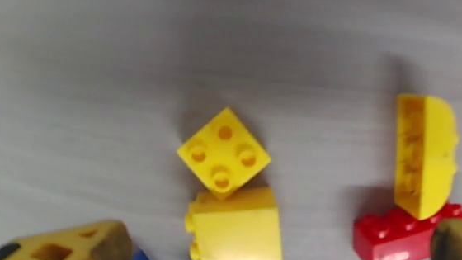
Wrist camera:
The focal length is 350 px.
**Question:** With y pointing up, when moving the mouse from the yellow arch to the long red brick at x=403, y=240, is the vertical offset positive or negative?
**Answer:** negative

**Question:** Holding the yellow arch still, which way must the gripper be shifted, right or left as the camera sees it, to end up at the yellow arch?
**Answer:** right

